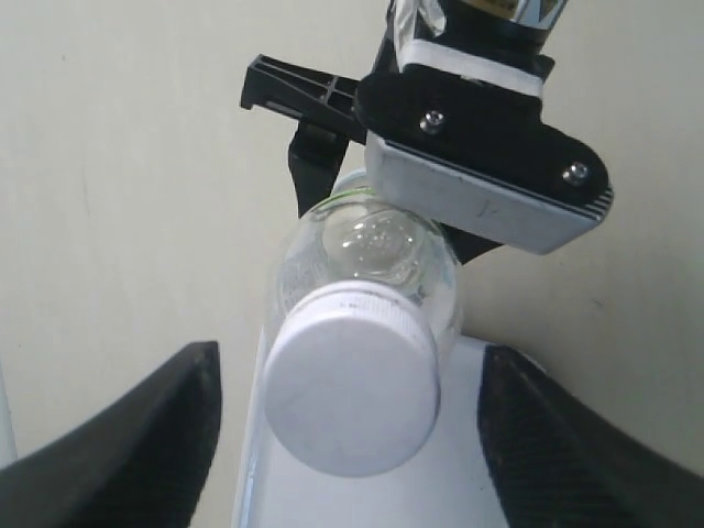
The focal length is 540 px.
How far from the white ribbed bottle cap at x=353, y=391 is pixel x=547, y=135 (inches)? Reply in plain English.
Measured point to point, pixel x=547, y=135 and the white ribbed bottle cap at x=353, y=391 are 3.4 inches apart.
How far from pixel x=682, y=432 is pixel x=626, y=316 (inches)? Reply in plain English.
Measured point to point, pixel x=626, y=316 and pixel x=682, y=432 are 2.6 inches apart.
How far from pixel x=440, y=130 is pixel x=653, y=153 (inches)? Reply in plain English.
Measured point to point, pixel x=653, y=153 and pixel x=440, y=130 are 7.6 inches apart.
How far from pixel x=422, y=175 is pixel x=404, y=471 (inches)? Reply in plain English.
Measured point to point, pixel x=404, y=471 and pixel x=422, y=175 are 9.9 inches apart.
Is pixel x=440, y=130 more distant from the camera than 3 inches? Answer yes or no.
Yes
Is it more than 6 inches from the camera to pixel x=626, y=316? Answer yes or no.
Yes
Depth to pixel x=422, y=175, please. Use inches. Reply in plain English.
The distance from the camera to pixel x=422, y=175 is 5.9 inches.
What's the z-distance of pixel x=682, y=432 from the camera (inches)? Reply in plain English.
From where the picture was taken, pixel x=682, y=432 is about 11.3 inches away.
